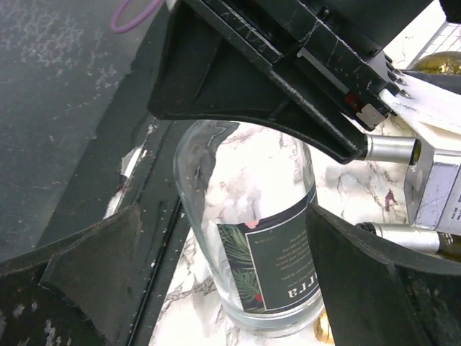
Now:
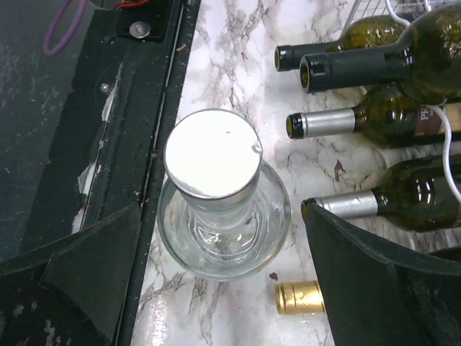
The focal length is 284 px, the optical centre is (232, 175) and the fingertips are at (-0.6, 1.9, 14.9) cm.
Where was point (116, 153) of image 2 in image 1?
[163, 142]
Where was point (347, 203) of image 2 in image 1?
[407, 235]
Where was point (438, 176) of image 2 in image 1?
out of view
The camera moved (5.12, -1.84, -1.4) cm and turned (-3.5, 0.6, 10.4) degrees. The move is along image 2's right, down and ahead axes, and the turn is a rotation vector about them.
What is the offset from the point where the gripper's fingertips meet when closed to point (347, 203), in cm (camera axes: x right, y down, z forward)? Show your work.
Match in image 1: (407, 235)
Lens distortion: small
Without the rotation = (407, 235) rotated by (3.5, -0.6, -10.4) degrees = (408, 185)
Shift in x = 408 - 347 = 61 px
Pixels from centre = 408 - 232 = 176 px
Depth = (focal length × move right - pixels from centre × move ahead) / shift = (284 × 5.12 - 176 × (-1.4)) / 61 = (1454.08 - (-246.4)) / 61 = 1700.48 / 61 = 27.9 cm
Right of the camera = (x - centre x) × depth / focal length = (347 - 232) × 27.9 / 284 = 11.3 cm
Down from the camera = (y - centre y) × depth / focal length = (203 - 175) × 27.9 / 284 = 2.8 cm
Offset = (right, down, depth) - fingertips = (11.3, 2.8, 27.9) - (-0.6, 1.9, 14.9) = (11.9, 0.9, 13.0) cm
Between the fingers? no
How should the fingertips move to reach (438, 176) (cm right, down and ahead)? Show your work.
Match in image 1: out of view, so can't triangulate
Depth ≈ 26.2 cm
Right of the camera ≈ 19.3 cm
Down from the camera ≈ 0.2 cm
Offset = (right, down, depth) - fingertips = (19.3, 0.2, 26.2) - (-0.6, 1.9, 14.9) = (19.9, -1.7, 11.3) cm
Between the fingers? no
